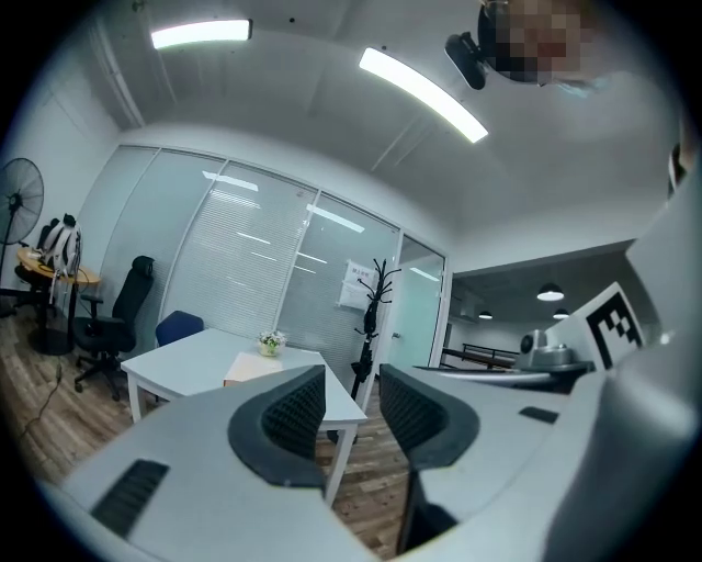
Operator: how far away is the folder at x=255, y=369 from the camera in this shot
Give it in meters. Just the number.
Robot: 0.64
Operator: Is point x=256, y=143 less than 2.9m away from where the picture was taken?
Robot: Yes
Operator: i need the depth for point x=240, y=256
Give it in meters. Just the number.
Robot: 1.29
